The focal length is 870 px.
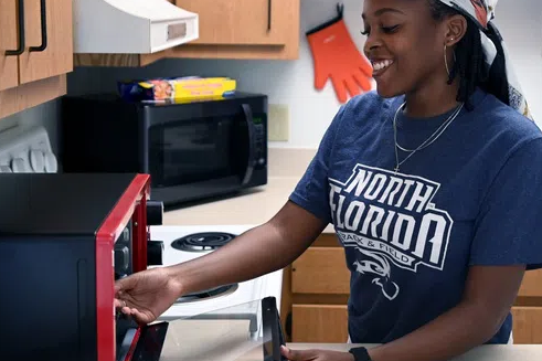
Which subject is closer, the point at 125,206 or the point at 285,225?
the point at 125,206

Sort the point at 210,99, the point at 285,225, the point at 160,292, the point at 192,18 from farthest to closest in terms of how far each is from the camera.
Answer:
the point at 210,99
the point at 192,18
the point at 285,225
the point at 160,292

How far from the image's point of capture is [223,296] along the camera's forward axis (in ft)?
6.05

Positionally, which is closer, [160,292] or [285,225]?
[160,292]

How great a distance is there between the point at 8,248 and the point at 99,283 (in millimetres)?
112

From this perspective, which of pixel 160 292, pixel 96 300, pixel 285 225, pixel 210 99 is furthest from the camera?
pixel 210 99

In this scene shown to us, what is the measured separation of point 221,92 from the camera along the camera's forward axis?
275cm

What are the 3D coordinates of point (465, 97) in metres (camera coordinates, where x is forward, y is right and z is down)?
(1.48, 0.33, -0.14)

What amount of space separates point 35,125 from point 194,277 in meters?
1.14

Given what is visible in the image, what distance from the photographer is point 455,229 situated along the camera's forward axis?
1377 mm

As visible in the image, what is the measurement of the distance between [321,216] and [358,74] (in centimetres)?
159

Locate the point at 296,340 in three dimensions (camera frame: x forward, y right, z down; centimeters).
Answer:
(268, 8, 49)

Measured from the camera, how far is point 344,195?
1527 mm

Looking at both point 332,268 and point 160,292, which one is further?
point 332,268

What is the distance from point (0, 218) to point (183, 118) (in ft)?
4.95

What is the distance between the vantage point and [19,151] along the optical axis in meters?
2.09

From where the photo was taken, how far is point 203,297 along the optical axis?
1812mm

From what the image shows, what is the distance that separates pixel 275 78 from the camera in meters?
3.18

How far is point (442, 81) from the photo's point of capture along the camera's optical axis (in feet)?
4.92

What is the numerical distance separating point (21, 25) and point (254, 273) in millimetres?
621

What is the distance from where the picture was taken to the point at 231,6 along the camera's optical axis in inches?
109

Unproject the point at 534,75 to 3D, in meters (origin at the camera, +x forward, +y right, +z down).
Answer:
(3.10, 0.95, -0.38)

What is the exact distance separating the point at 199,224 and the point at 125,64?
504 mm
